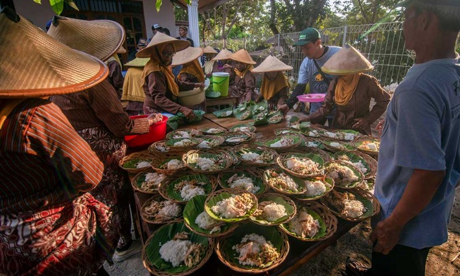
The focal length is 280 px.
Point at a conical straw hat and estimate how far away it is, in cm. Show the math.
Location: (89, 35)
Edge pixels: (49, 27), (122, 42)
Apparent span = sqrt((122 - 49)^2 + (42 - 27)^2) = 75 px
Real span ≈ 40.3 cm
Depth = focal length * real span / apparent span = 280 * 40.3 / 75 = 150.5 cm
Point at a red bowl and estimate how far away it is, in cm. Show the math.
Location: (148, 137)
Edge pixels: (126, 144), (165, 125)
Apparent span = sqrt((165 - 126)^2 + (144 - 125)^2) = 43 px
Real span ≈ 27.8 cm
Depth = focal length * real span / apparent span = 280 * 27.8 / 43 = 181.0 cm
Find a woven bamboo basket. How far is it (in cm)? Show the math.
Location: (253, 270)
Edge pixels: (218, 257), (287, 254)
Apparent span = sqrt((287 - 218)^2 + (257 - 254)^2) = 69 px
Real span ≈ 24.8 cm
Depth = focal length * real span / apparent span = 280 * 24.8 / 69 = 100.6 cm
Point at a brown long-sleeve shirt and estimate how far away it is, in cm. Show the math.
Location: (99, 111)
Edge pixels: (53, 96), (148, 127)
Apparent span = sqrt((148 - 53)^2 + (127 - 96)^2) = 100 px
Real span ≈ 47.5 cm
Depth = focal length * real span / apparent span = 280 * 47.5 / 100 = 133.0 cm
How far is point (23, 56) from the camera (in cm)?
87.8
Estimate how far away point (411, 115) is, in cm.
89.9
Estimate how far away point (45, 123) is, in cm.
89.3
